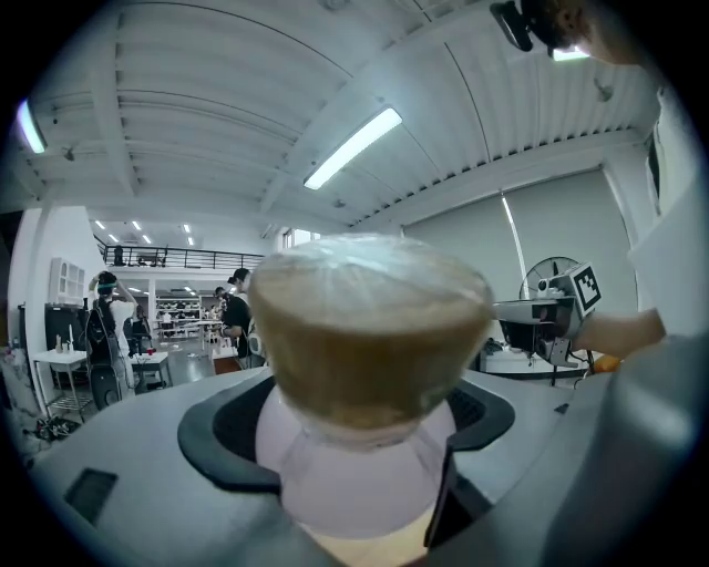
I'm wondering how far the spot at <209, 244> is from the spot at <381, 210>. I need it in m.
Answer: Around 5.482 metres, point to point.
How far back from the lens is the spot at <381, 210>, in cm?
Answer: Looks like 306.0 centimetres.
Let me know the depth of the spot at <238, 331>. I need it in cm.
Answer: Maybe 127.6 centimetres.
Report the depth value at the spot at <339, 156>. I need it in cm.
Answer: 133.2 centimetres.
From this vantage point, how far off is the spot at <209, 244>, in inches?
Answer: It's roughly 174.8 inches from the lens.
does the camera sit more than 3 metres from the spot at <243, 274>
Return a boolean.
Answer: false
